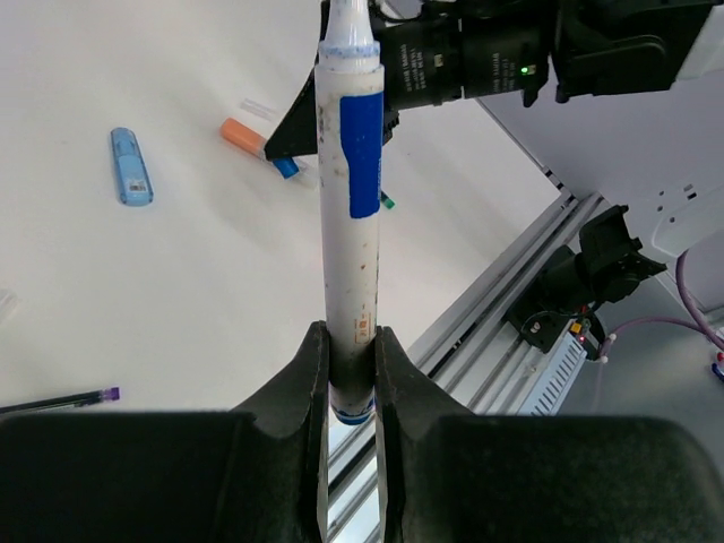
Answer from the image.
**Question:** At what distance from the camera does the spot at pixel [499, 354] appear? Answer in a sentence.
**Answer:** The range from the camera to the spot at pixel [499, 354] is 20.2 inches.

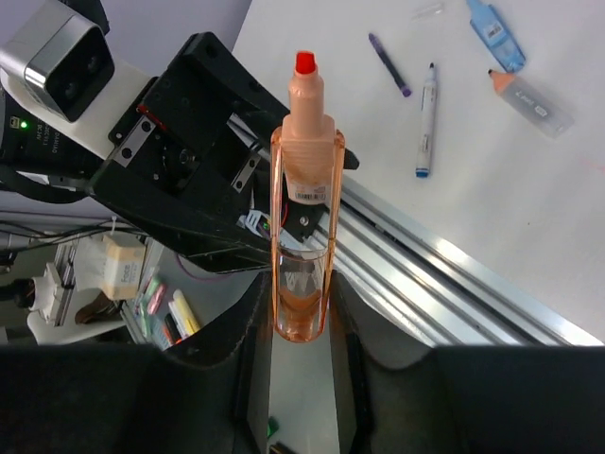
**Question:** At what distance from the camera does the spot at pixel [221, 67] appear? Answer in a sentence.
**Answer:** The range from the camera to the spot at pixel [221, 67] is 8.7 inches.

